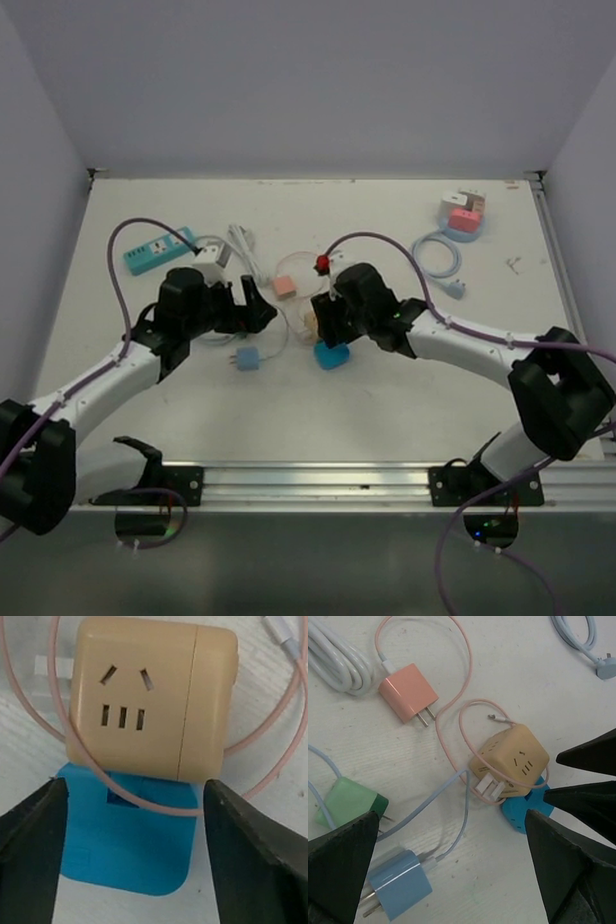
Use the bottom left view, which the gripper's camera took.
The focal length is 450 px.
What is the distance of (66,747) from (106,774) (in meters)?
0.018

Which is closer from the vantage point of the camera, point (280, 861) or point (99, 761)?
point (280, 861)

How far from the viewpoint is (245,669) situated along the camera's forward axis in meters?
0.204

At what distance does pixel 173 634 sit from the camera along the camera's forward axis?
0.494ft

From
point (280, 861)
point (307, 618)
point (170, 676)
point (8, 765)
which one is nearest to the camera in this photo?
point (280, 861)

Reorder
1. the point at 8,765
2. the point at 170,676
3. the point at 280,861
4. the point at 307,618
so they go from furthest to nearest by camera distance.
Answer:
the point at 8,765, the point at 307,618, the point at 170,676, the point at 280,861

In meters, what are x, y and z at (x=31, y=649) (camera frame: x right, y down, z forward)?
(-0.060, -0.059, 0.211)

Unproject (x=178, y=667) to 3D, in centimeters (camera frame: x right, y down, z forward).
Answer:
(0.8, -3.5, 15.1)

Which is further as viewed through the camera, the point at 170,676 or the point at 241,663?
the point at 241,663

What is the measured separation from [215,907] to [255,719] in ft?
0.311

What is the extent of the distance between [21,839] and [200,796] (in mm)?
109

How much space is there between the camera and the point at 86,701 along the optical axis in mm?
157

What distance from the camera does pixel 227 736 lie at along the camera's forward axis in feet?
0.688

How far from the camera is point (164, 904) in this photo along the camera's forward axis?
0.228 m

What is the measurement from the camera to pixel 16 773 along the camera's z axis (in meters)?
0.223

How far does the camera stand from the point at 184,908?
0.227 metres

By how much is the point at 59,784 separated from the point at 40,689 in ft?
0.306

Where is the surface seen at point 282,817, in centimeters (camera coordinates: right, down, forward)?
(6.1, 2.2, 21.4)

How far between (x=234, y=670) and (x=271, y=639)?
0.060m

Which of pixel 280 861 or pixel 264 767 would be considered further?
pixel 264 767

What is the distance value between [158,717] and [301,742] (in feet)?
0.279

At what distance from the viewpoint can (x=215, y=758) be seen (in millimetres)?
157

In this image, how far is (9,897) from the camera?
0.273 ft
